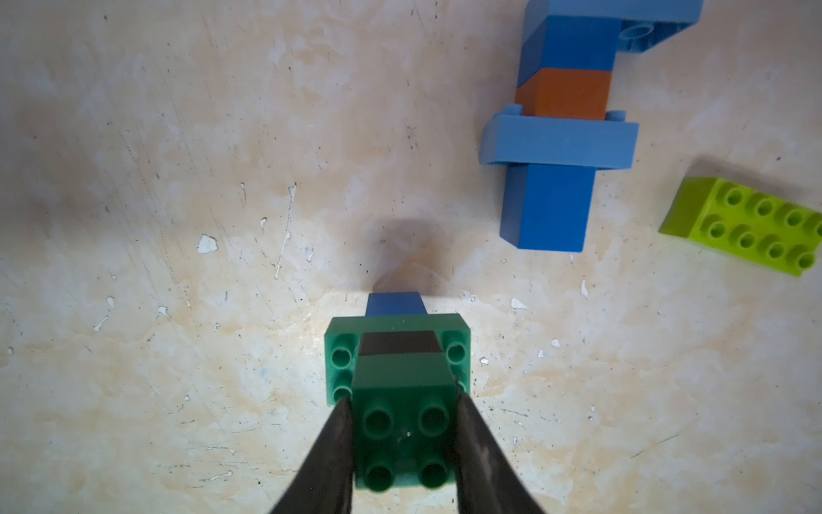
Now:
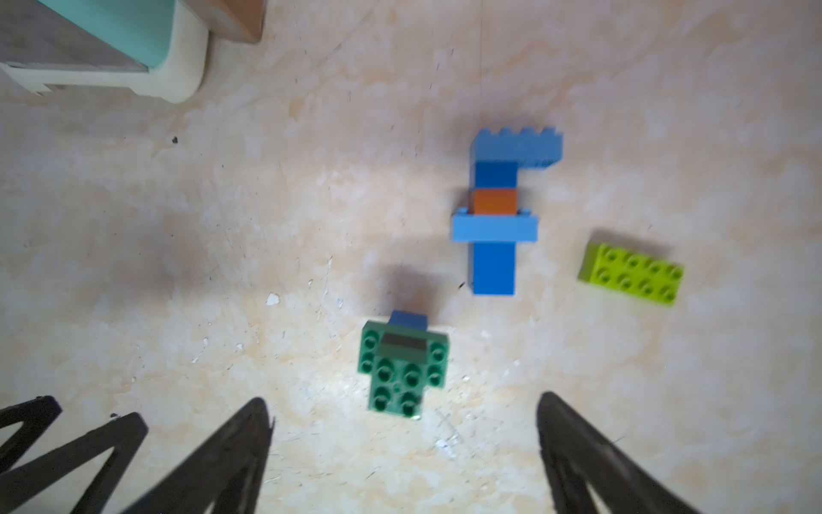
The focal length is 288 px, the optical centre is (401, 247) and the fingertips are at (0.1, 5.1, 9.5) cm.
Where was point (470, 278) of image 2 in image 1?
[511, 222]
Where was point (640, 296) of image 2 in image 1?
[753, 260]
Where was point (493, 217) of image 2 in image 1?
[566, 123]
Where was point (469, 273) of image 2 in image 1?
[505, 215]
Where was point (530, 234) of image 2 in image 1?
[622, 154]
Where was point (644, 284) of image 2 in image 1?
[770, 243]
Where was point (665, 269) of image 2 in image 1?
[807, 221]
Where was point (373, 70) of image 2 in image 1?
out of view
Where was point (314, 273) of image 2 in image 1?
[270, 208]
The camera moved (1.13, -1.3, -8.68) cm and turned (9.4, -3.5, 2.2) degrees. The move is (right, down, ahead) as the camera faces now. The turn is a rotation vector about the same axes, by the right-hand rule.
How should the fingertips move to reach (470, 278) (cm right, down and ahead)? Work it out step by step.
In image 1: (511, 222)
Lens distortion: small
Without the rotation = (511, 222) rotated by (-9.4, 3.5, -2.2) degrees = (531, 265)
Disparity in x = 531 − 470 = 61 px
Pixels from centre = 531 − 401 = 130 px
Depth = (focal length × move right − pixels from centre × move ahead) / disparity = (288 × 1.13 − 130 × (-8.68)) / 61 = (325.44 − (-1128.4)) / 61 = 1453.84 / 61 = 23.8 cm
Right of the camera ≈ 5.7 cm
Down from the camera ≈ 2.4 cm
Offset = (right, down, depth) − fingertips = (5.7, 2.4, 23.8) − (0.1, 5.1, 9.5) = (5.6, -2.7, 14.3) cm
Between the fingers? no
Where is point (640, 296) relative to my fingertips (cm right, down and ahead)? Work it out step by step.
In image 1: (753, 260)
Lens distortion: small
Without the rotation = (753, 260) rotated by (-9.4, 3.5, -2.2) degrees = (809, 296)
Disparity in x = 809 − 640 = 169 px
Pixels from centre = 809 − 401 = 408 px
Depth = (focal length × move right − pixels from centre × move ahead) / disparity = (288 × 1.13 − 408 × (-8.68)) / 169 = (325.44 − (-3541.44)) / 169 = 3866.88 / 169 = 22.9 cm
Right of the camera ≈ 19.1 cm
Down from the camera ≈ 3.7 cm
Offset = (right, down, depth) − fingertips = (19.1, 3.7, 22.9) − (0.1, 5.1, 9.5) = (19.0, -1.4, 13.4) cm
Between the fingers? no
